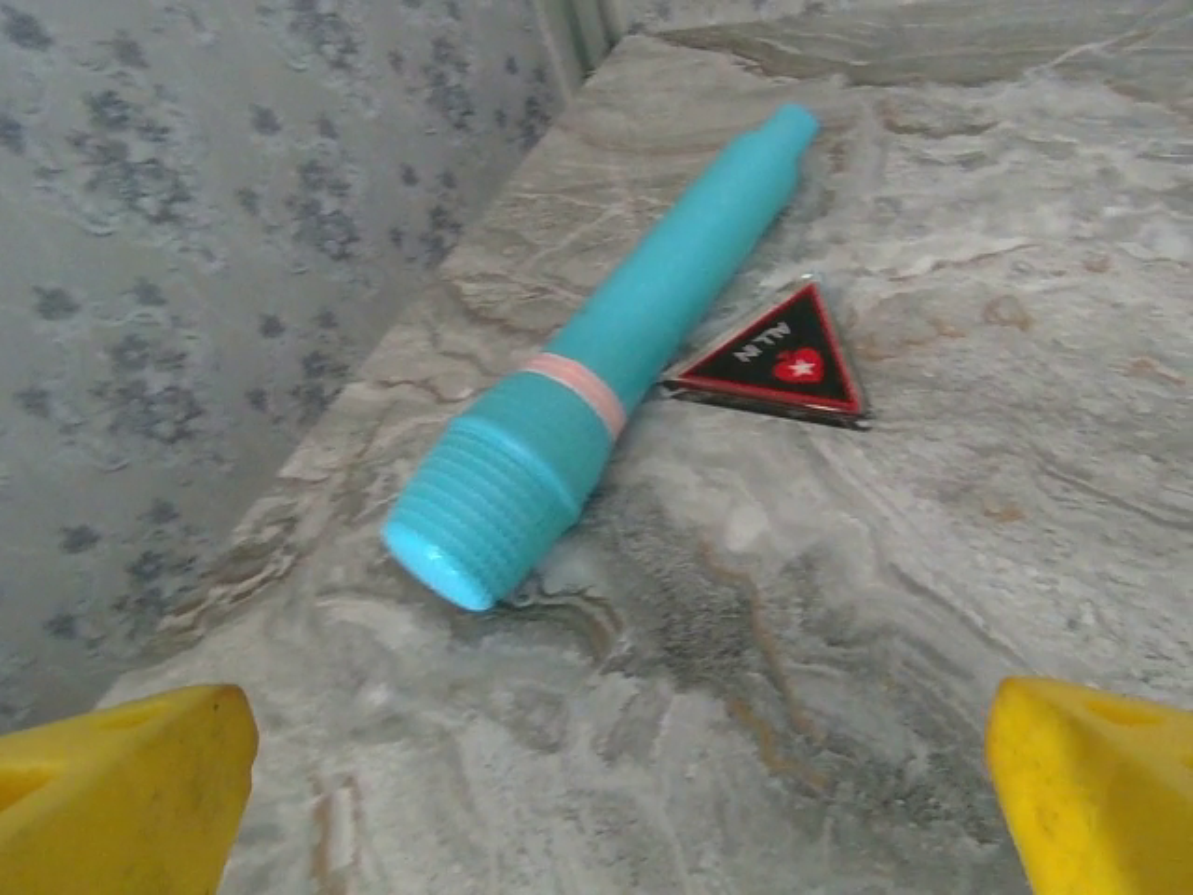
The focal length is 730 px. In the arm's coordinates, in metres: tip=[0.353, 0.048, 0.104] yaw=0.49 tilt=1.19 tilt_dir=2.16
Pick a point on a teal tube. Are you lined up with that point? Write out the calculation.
Teal tube: at (606, 355)
Going straight down, the gripper lands at: (715, 877)
Gap right in the picture ≈ -0.015 m
Gap up in the picture ≈ 0.131 m
Picture right, in the arm's axes = (cos(yaw), sin(yaw)) = (cos(0.49), sin(0.49)) = (0.882, 0.471)
Picture up, in the arm's axes = (-sin(yaw), cos(yaw)) = (-0.471, 0.882)
Move = gap right * picture right + gap up * picture up = -0.015 * (0.882, 0.471) + 0.131 * (-0.471, 0.882) = (-0.075, 0.108) m
Goal = tip + move = (0.353, 0.048) + (-0.075, 0.108) = (0.278, 0.156) m
Distance to move = sqrt((-0.075)^2 + 0.108^2) = 0.131 m
Lined up (within 0.02 m)? 0.131 >= 0.02, so no
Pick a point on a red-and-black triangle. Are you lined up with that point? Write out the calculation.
Red-and-black triangle: at (774, 364)
Going straight down, the gripper lands at: (715, 877)
Gap right in the picture ≈ 0.033 m
Gap up in the picture ≈ 0.139 m
Picture right, in the arm's axes = (cos(yaw), sin(yaw)) = (cos(0.49), sin(0.49)) = (0.882, 0.471)
Picture up, in the arm's axes = (-sin(yaw), cos(yaw)) = (-0.471, 0.882)
Move = gap right * picture right + gap up * picture up = 0.033 * (0.882, 0.471) + 0.139 * (-0.471, 0.882) = (-0.036, 0.138) m
Goal = tip + move = (0.353, 0.048) + (-0.036, 0.138) = (0.317, 0.186) m
Distance to move = sqrt((-0.036)^2 + 0.138^2) = 0.143 m
Lined up (within 0.02 m)? 0.143 >= 0.02, so no
